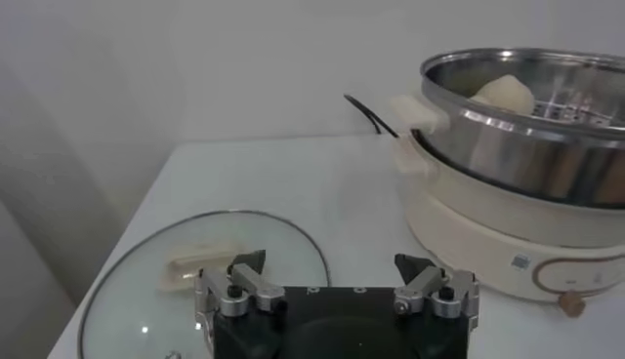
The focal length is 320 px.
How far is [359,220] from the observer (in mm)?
502

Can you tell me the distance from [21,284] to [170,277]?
0.493 meters

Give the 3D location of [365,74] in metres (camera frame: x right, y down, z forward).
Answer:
(0.106, -0.218, 0.658)

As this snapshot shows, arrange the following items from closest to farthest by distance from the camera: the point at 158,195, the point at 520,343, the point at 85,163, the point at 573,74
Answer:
the point at 520,343 < the point at 573,74 < the point at 158,195 < the point at 85,163

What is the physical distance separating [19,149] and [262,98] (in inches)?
20.33

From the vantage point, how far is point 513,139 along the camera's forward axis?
295 millimetres

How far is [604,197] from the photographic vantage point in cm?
28.6

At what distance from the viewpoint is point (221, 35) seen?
0.591 meters

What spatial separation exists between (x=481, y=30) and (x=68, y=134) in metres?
0.860

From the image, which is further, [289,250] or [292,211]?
[292,211]

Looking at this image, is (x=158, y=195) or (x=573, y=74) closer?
(x=573, y=74)

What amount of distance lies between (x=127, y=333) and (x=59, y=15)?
0.547 m

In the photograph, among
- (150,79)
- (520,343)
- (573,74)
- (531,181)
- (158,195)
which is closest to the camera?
(531,181)

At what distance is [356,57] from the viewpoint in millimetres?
637

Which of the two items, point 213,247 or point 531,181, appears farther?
point 213,247

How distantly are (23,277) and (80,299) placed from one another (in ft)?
1.112

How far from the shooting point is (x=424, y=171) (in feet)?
1.226

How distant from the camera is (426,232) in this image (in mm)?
430

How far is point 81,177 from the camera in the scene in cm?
70.9

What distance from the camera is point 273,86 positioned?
0.654 metres

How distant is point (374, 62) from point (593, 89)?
1.163 ft

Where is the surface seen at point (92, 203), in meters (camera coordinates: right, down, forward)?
(-0.521, 0.052, 0.747)

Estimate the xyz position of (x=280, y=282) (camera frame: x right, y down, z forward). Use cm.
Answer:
(-4.2, 12.6, 40.0)
